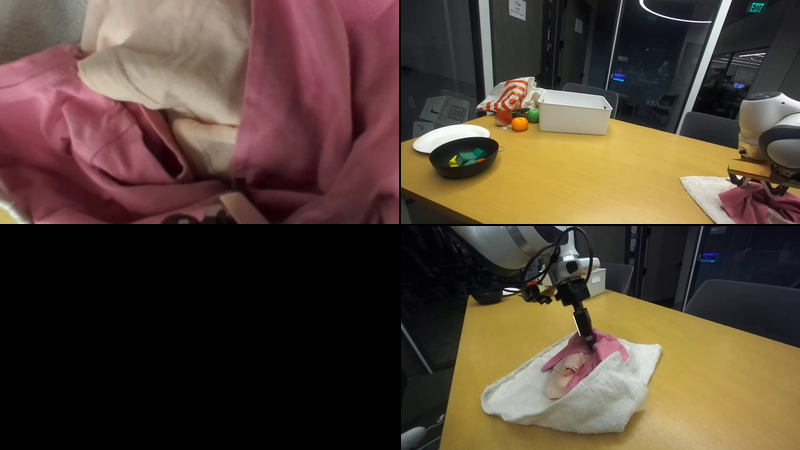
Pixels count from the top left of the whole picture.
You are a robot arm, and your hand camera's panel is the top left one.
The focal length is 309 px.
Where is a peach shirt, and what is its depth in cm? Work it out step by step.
Position in the image: (189, 55)
Edges: (78, 75), (244, 88)
Span in pixels = √((244 - 78)² + (88 - 75)²) = 167 px
Real span ≈ 8.8 cm
Distance from the camera = focal length · real span / span in pixels = 309 · 8.8 / 167 = 16.3 cm
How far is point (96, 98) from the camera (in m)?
0.185
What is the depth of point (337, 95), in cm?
14.3
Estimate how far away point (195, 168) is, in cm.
19.3
